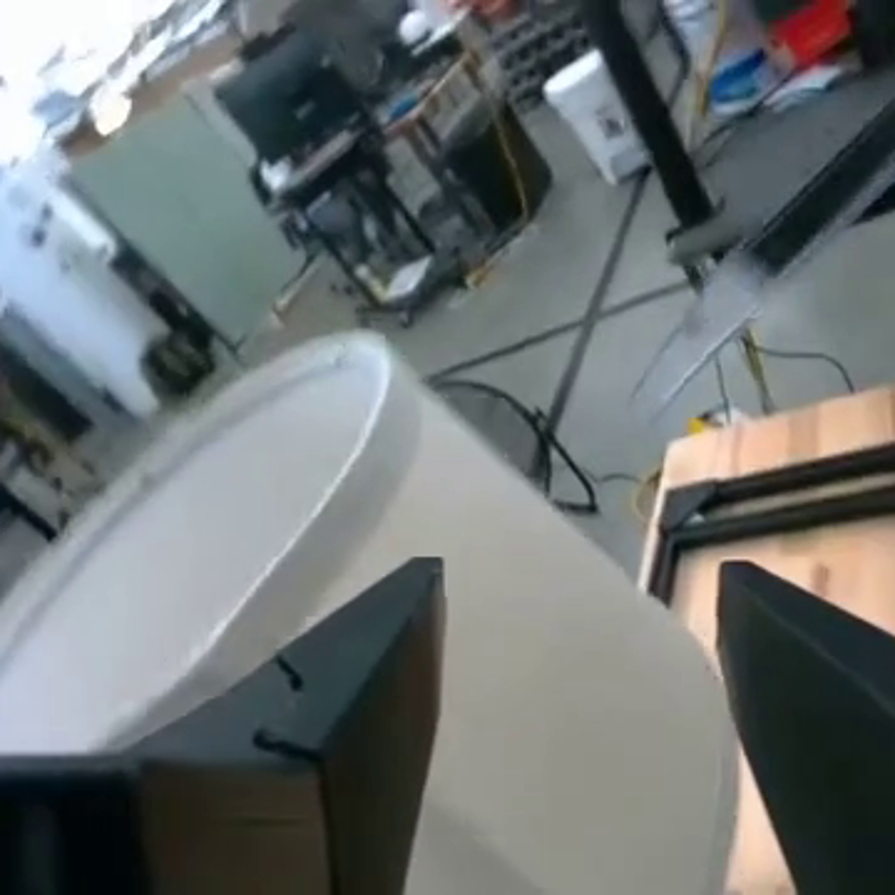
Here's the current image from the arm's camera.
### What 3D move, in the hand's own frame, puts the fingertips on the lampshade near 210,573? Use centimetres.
left: 14.4cm, down: 11.5cm, forward: 21.9cm

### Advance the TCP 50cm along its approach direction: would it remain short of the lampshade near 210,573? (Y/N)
N

